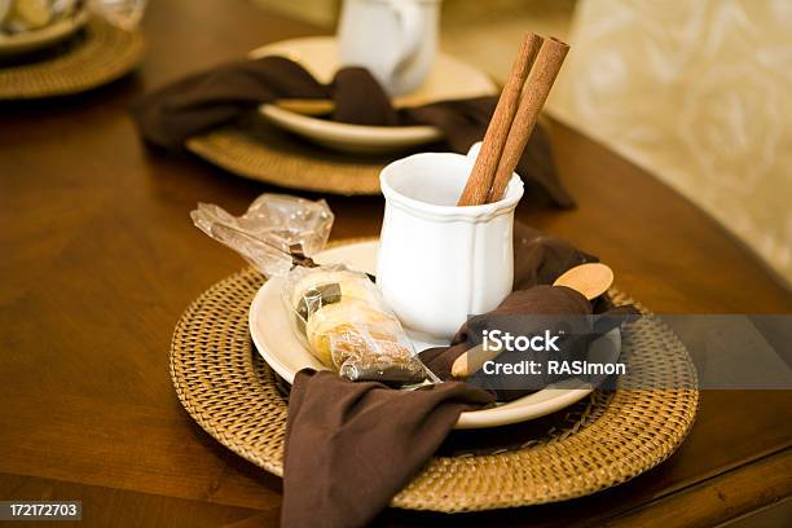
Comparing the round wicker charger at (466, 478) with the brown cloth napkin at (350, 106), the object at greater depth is the brown cloth napkin.
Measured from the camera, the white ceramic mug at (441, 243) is 0.907 m away.
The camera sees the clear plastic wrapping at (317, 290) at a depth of 0.928 m.
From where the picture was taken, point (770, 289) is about 1.119 m away.
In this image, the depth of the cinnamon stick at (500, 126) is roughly 0.920 m.
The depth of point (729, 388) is 0.992 m.
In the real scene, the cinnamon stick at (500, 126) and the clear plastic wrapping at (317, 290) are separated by 0.148 m, point to point.
